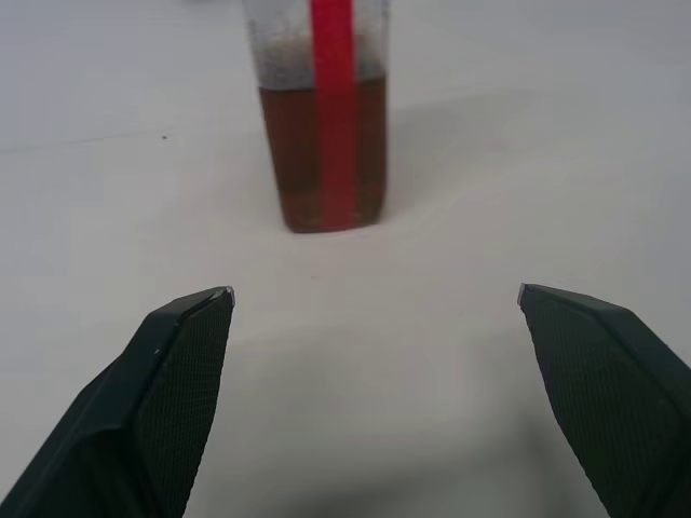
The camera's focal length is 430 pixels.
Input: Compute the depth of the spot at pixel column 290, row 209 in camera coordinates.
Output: Approximately 6.3 inches
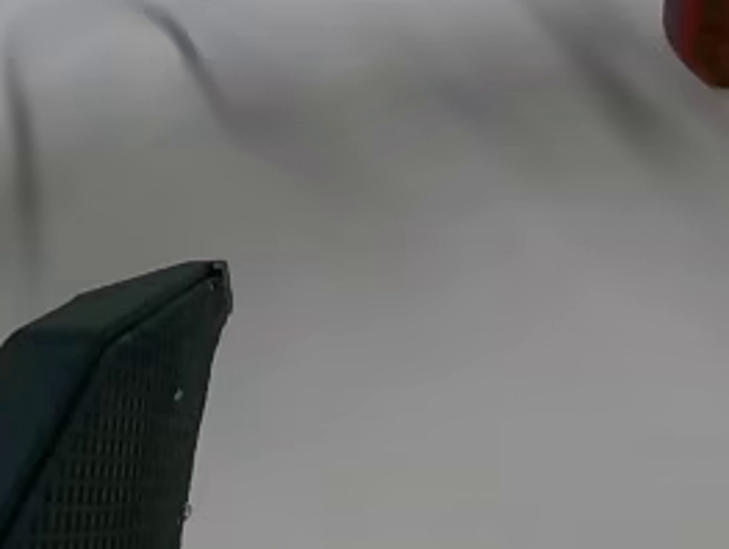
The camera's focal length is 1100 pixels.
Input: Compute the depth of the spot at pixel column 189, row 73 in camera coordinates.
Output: Approximately 13.5 inches
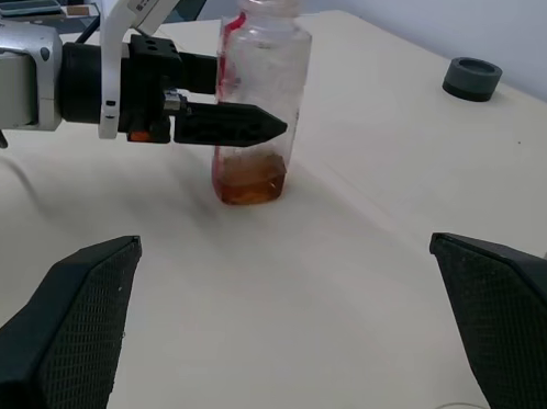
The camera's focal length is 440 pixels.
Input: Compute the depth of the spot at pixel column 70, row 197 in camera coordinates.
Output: Approximately 12.3 inches
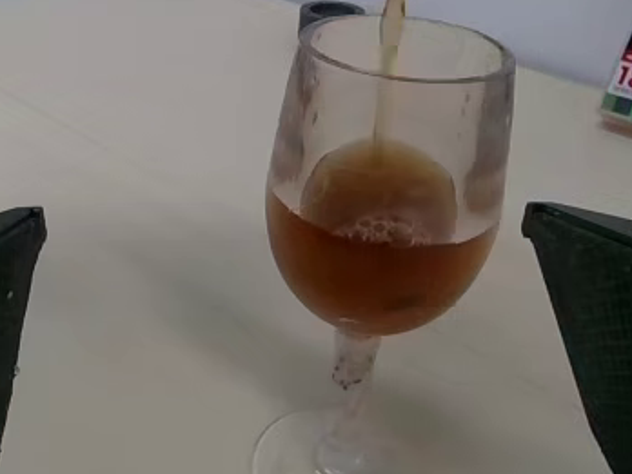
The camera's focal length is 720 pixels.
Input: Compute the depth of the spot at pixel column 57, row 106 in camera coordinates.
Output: Approximately 21.0 inches
